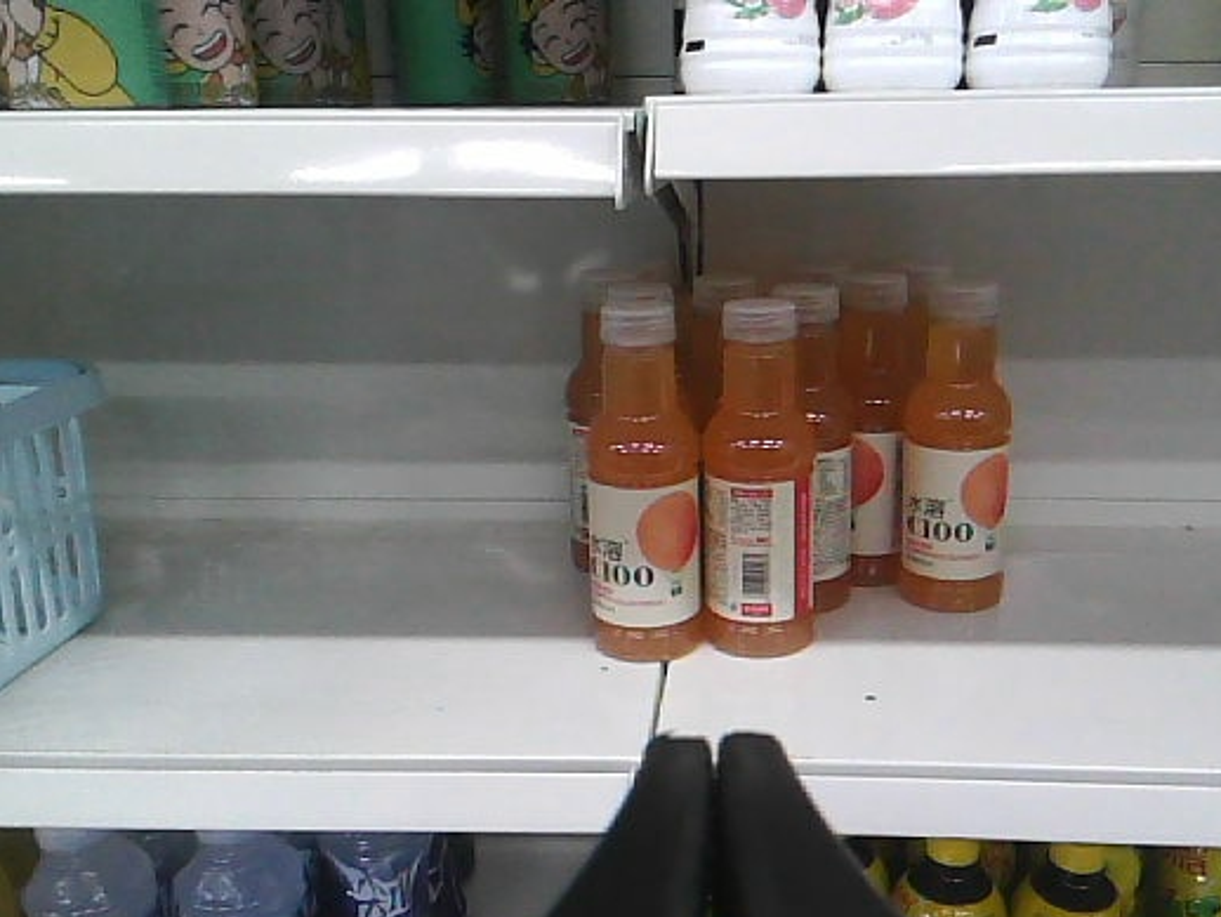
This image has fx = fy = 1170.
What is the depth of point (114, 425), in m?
0.872
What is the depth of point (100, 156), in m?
0.454
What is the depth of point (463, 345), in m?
0.843
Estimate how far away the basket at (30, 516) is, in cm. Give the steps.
Actual span ≈ 17.9 cm
Edge pixels: (30, 361), (30, 665)
Span in the image = 665 - 361 = 304 px
Distance = focal length · actual span / span in the image = 1170 · 17.9 / 304 = 68.9 cm
